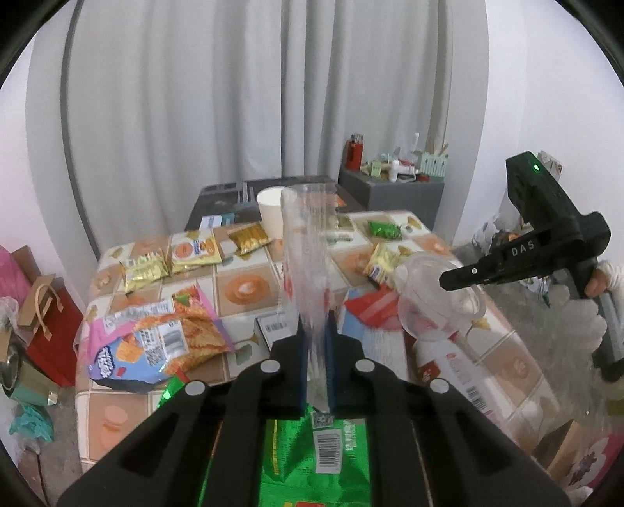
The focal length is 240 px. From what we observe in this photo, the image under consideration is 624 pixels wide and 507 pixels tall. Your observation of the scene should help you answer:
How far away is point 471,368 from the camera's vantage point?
0.593 feet

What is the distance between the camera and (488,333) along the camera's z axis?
27.9 centimetres

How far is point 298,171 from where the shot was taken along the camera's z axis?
3.324 ft

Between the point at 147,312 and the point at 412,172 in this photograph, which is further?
the point at 412,172

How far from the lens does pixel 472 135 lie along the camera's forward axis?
98.9 cm

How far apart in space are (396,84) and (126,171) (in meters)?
1.432

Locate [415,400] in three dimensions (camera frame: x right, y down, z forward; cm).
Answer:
(3.7, 4.9, 6.9)

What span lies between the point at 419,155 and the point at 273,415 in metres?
1.366

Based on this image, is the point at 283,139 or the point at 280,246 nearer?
the point at 280,246

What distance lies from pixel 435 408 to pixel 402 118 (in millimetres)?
1531

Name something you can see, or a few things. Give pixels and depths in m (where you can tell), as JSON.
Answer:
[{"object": "paper cup", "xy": [270, 212], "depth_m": 0.414}, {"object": "clear plastic bag", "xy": [307, 249]}]

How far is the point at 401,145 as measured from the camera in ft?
4.001

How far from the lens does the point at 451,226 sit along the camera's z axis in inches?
52.40

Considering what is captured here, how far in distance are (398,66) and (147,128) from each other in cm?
130.3

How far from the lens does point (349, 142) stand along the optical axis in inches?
43.74

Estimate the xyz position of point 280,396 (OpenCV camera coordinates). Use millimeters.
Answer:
(-10, 44, 71)

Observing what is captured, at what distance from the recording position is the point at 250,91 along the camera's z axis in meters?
0.757

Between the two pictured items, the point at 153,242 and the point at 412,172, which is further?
the point at 412,172
